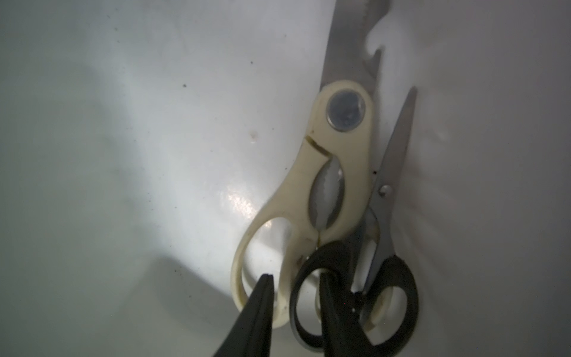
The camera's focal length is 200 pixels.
Question: Could you tell me the side and height adjustment to line the gripper up with the scissors at (x=336, y=257)?
Answer: 0.023 meters right and 0.015 meters up

Question: Along the gripper's forward direction, how far do the fingertips have left to the scissors at (x=336, y=257)?
Answer: 0.005 meters

